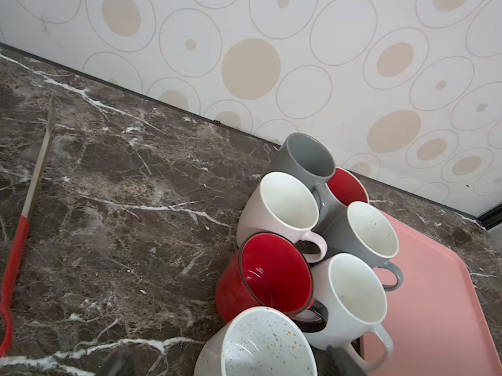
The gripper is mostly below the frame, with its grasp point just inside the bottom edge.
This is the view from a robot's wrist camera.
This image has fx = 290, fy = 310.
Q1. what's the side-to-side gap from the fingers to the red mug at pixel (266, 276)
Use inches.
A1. For the red mug at pixel (266, 276): 2.0 in to the right.

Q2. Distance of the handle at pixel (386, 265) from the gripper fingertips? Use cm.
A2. Close to 35.6 cm.

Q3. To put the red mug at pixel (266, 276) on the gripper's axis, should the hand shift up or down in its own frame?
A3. To aim directly at the red mug at pixel (266, 276), the end effector must shift, in its own frame, down.

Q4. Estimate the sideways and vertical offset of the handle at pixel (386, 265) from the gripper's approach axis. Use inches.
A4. The sideways and vertical offset from the gripper's axis to the handle at pixel (386, 265) is 8.2 in to the right and 6.2 in down.

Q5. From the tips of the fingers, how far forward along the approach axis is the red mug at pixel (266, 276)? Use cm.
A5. 23.2 cm.

